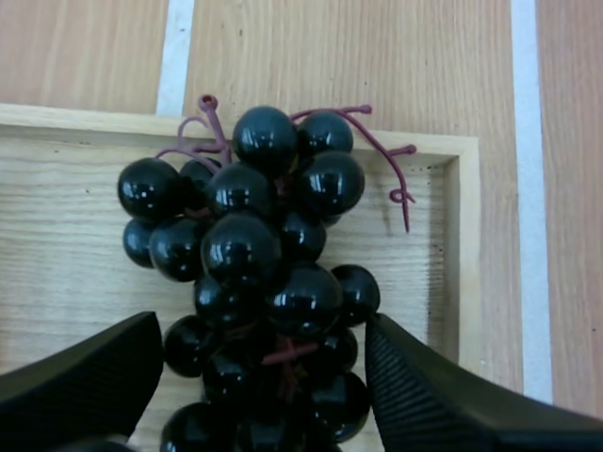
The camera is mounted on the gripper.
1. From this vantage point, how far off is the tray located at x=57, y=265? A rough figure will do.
The camera is 6 inches from the tray located at x=57, y=265.
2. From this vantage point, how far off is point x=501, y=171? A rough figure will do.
The camera is 6 inches from point x=501, y=171.
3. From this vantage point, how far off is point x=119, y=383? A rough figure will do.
The camera is 4 inches from point x=119, y=383.
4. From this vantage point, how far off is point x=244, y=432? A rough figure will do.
The camera is 4 inches from point x=244, y=432.
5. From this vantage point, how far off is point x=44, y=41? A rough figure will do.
The camera is 7 inches from point x=44, y=41.
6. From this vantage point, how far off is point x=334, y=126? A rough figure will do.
The camera is 5 inches from point x=334, y=126.
